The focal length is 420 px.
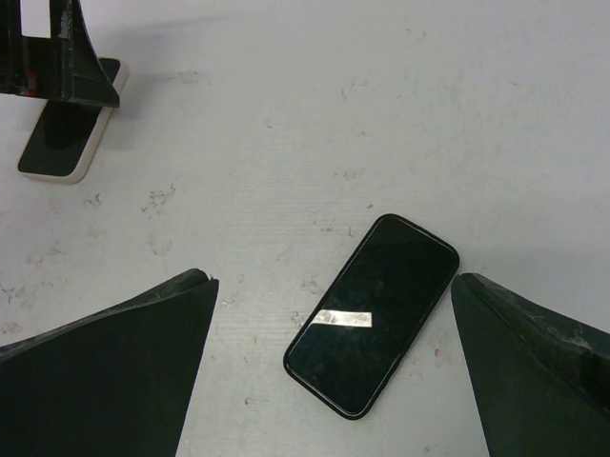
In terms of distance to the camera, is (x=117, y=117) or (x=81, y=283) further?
(x=117, y=117)

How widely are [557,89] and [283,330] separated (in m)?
0.322

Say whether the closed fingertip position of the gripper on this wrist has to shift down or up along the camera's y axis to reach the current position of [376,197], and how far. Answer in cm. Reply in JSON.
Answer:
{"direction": "up", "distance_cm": 4.5}

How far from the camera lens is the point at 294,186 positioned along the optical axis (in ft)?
1.244

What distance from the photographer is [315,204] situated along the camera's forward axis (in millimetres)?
368

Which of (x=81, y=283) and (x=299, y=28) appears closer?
(x=81, y=283)

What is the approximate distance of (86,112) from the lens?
45.1 centimetres

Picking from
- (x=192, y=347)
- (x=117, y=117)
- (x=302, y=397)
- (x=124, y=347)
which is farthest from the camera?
(x=117, y=117)

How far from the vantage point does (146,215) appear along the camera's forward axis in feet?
1.324

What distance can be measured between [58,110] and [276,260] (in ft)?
0.986

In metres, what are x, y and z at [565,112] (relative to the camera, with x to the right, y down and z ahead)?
(0.230, -0.102, 0.344)

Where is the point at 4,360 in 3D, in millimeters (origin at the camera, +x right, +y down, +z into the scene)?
(-48, 21, 70)

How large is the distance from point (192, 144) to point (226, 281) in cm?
14.9

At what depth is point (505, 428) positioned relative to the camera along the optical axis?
10.1 centimetres

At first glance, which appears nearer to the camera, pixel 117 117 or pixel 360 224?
pixel 360 224

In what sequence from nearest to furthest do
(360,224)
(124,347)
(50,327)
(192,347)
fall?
(124,347) < (192,347) < (360,224) < (50,327)

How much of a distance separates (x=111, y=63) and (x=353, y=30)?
0.268 m

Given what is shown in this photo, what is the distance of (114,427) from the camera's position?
0.290 feet

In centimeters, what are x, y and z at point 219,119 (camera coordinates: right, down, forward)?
(-8.4, -11.0, 42.4)

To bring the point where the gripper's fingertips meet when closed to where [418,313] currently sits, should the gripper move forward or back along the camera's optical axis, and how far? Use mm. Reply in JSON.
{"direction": "forward", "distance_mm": 155}

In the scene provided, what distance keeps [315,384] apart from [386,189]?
169mm

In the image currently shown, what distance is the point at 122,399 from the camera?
0.091m

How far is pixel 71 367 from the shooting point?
7.5 centimetres

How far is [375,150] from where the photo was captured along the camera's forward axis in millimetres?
373

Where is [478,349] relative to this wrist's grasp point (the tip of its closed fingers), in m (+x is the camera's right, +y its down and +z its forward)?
(0.042, 0.019, -0.029)

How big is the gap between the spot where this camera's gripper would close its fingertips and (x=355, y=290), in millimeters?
178

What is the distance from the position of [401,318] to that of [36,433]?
0.879 ft
